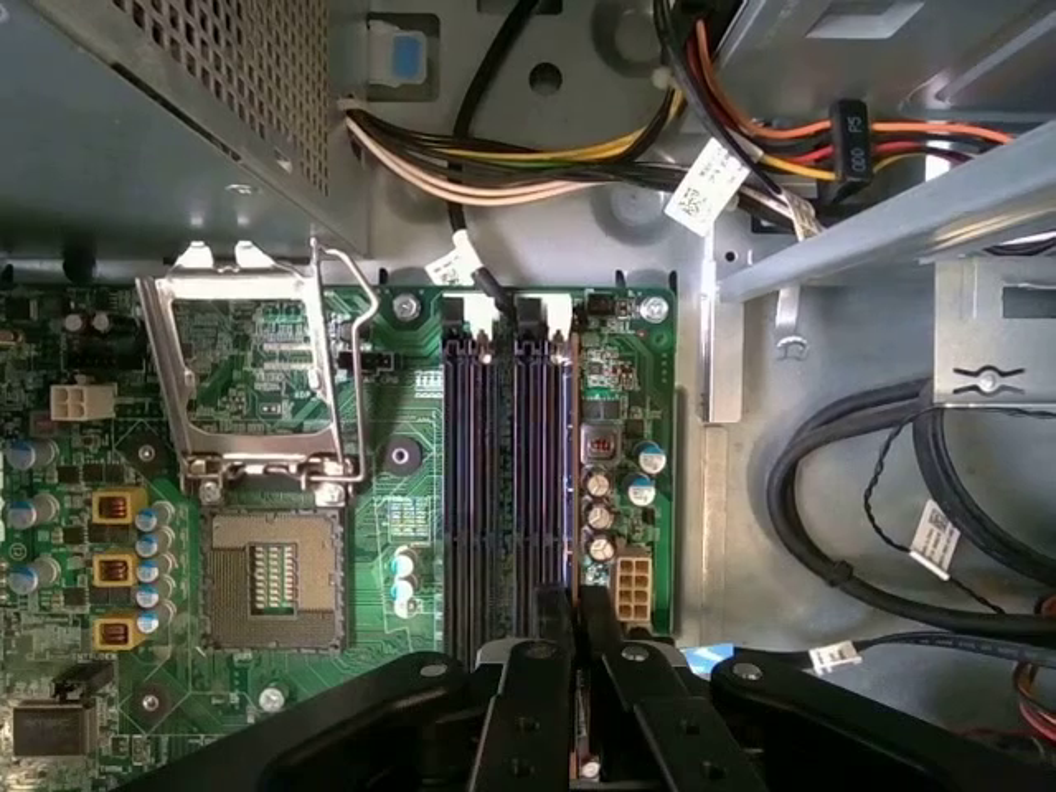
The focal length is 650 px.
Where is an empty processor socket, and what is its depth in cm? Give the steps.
Pixel: (273, 578)
Opposite edges: (274, 512), (274, 647)
Apparent size = 647 - 512 = 135 px
True size ≈ 4.1 cm
Depth = focal length * true size / apparent size = 650 * 4.1 / 135 = 19.7 cm
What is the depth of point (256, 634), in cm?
19.2
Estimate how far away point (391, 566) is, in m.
0.193
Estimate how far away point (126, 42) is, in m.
0.076
